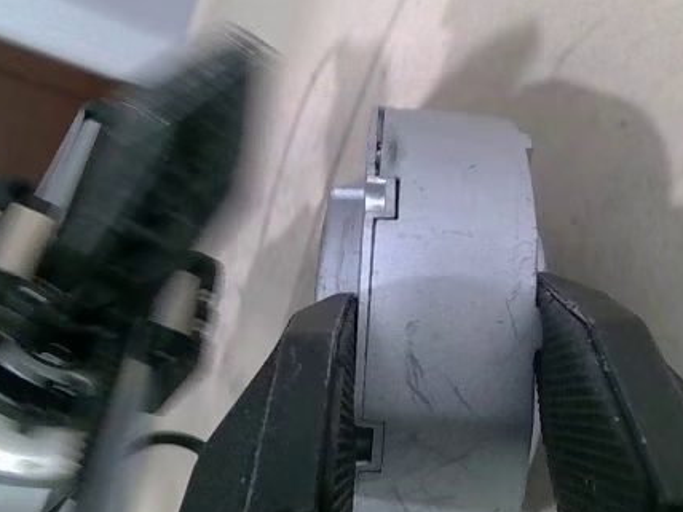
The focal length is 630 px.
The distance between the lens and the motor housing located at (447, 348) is 8.9 cm.
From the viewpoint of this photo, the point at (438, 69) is 21.5 cm away.
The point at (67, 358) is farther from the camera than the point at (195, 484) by 9.2 cm.
